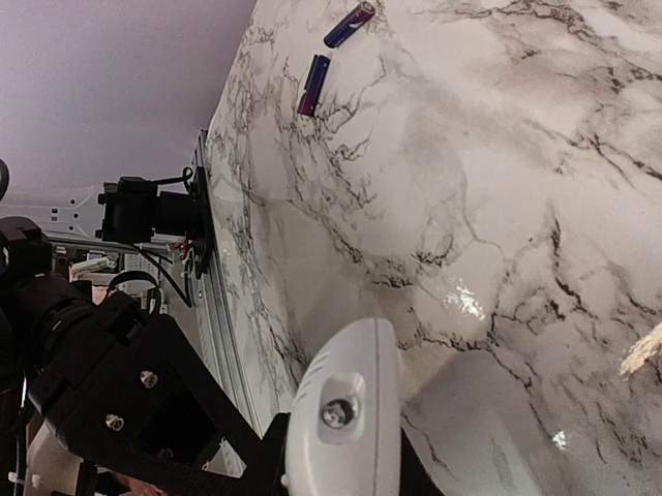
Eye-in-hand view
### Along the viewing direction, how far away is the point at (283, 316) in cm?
Around 23.7 cm.

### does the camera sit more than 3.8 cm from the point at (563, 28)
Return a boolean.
true

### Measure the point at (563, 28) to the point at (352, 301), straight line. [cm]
Looks like 14.8 cm.

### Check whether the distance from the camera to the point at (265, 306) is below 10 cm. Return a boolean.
false

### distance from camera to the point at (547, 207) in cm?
About 9.2 cm from the camera.

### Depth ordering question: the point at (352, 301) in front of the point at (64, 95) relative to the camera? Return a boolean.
true

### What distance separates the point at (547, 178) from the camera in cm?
Approximately 9.2 cm.

